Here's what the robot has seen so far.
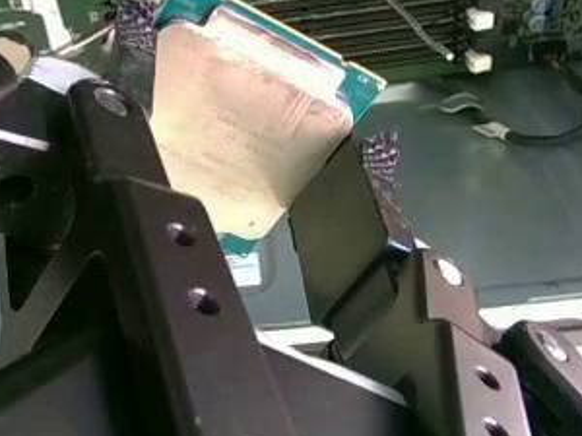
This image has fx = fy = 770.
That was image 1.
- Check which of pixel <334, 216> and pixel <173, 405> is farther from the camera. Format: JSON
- {"estimate": "pixel <334, 216>"}
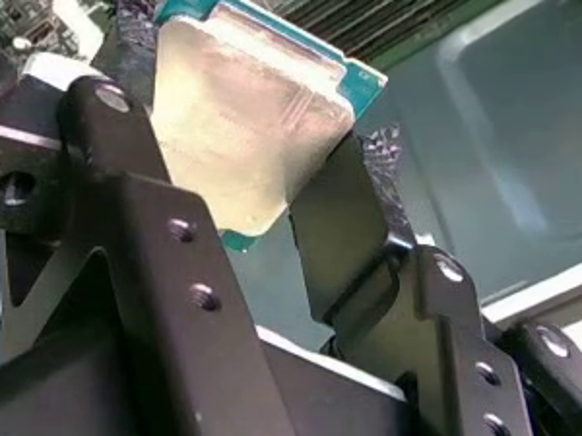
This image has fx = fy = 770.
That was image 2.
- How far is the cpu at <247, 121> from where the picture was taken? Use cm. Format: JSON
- {"estimate_cm": 14.7}
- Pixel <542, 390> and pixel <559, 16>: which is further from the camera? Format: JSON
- {"estimate": "pixel <559, 16>"}
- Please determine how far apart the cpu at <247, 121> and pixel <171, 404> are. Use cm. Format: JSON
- {"estimate_cm": 8.7}
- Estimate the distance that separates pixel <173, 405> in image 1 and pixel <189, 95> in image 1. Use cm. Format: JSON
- {"estimate_cm": 7.8}
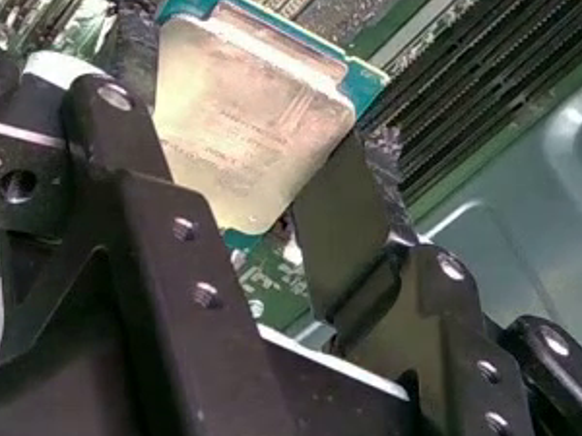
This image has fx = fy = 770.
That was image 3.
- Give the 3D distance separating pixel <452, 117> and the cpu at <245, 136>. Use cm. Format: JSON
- {"estimate_cm": 11.1}
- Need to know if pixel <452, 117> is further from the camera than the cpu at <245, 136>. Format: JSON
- {"estimate": true}
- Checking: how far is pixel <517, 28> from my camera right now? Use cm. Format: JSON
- {"estimate_cm": 22.8}
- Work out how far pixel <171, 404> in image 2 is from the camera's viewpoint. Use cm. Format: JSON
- {"estimate_cm": 6.8}
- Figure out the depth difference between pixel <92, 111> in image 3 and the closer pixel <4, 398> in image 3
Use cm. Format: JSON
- {"estimate_cm": 3.9}
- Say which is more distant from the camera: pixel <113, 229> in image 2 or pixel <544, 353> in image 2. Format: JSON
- {"estimate": "pixel <544, 353> in image 2"}
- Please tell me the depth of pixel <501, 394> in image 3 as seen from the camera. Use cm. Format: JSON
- {"estimate_cm": 9.7}
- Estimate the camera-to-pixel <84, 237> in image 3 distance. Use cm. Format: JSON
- {"estimate_cm": 9.0}
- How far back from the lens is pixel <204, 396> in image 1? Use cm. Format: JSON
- {"estimate_cm": 6.9}
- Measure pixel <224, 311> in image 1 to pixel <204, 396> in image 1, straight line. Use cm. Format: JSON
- {"estimate_cm": 1.3}
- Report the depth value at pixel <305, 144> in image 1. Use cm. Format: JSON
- {"estimate_cm": 14.2}
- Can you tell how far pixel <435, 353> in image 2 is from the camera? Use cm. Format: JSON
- {"estimate_cm": 10.3}
